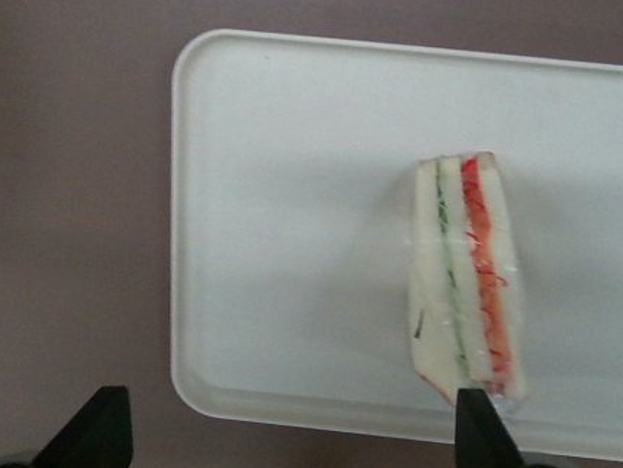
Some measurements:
1. Length of the straight line joining the tray @ 294,224 and the sandwich @ 462,283, in mm? A rough figure will do. Use a full sentence.
The real-world distance between the tray @ 294,224 and the sandwich @ 462,283 is approximately 122mm.
2. Length of the straight line joining the spot at 19,361 and the spot at 312,365, in mm? A rough figure will do. Use a full sentence.
The real-world distance between the spot at 19,361 and the spot at 312,365 is approximately 221mm.
3. Length of the straight line joining the spot at 508,174 and the spot at 352,96, in mm? A rough figure will do. Use a full sentence.
The real-world distance between the spot at 508,174 and the spot at 352,96 is approximately 110mm.
4. Length of the straight line joining the spot at 278,346 and the spot at 613,303, in mm? A rough figure will do. Use a full sentence.
The real-world distance between the spot at 278,346 and the spot at 613,303 is approximately 231mm.
